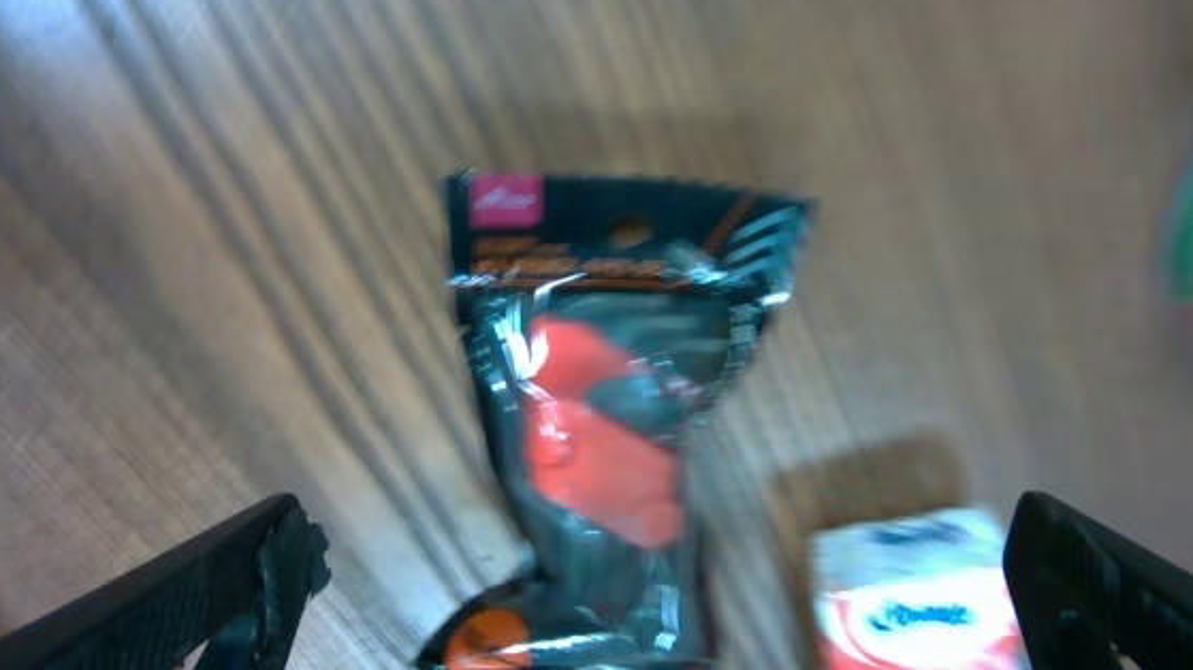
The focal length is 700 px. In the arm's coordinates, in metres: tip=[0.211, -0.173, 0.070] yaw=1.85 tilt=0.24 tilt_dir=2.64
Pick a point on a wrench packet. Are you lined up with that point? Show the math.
Wrench packet: at (624, 276)
Where the gripper would land: (606, 356)
Error right in the image ≈ 0.004 m
Error up in the image ≈ 0.018 m
Image right, in the arm's axes = (cos(yaw), sin(yaw)) = (cos(1.85), sin(1.85)) = (-0.276, 0.961)
Image up, in the arm's axes = (-sin(yaw), cos(yaw)) = (-0.961, -0.276)
Move = error right · image right + error up · image up = 0.004 · (-0.276, 0.961) + 0.018 · (-0.961, -0.276) = (-0.018, -0.001) m
Goal = tip + move = (0.211, -0.173) + (-0.018, -0.001) = (0.193, -0.174) m
Length of the move = √((-0.018)² + (-0.001)²) = 0.018 m
Lined up (within 0.02 m)? 0.018 < 0.02, so yes
